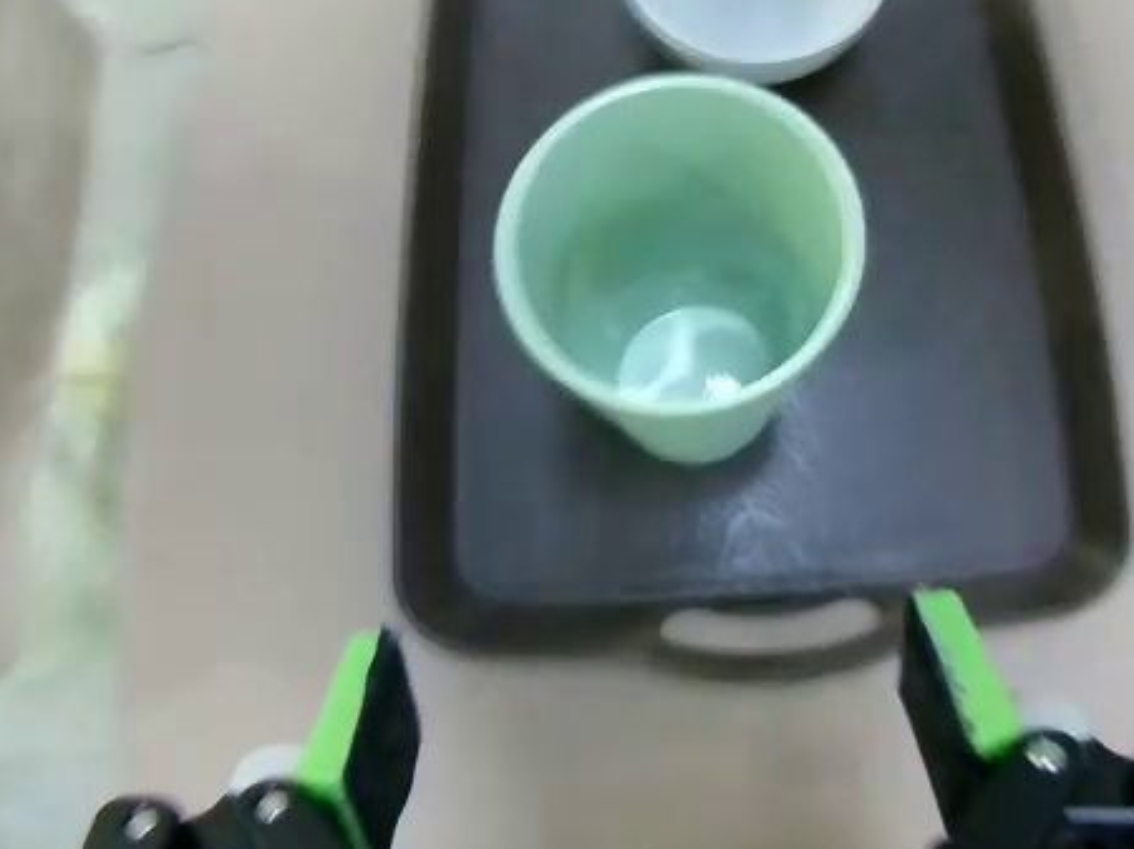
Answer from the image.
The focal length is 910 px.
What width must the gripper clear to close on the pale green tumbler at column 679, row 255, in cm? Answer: 8.8
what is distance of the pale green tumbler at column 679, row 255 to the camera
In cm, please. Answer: 32.4
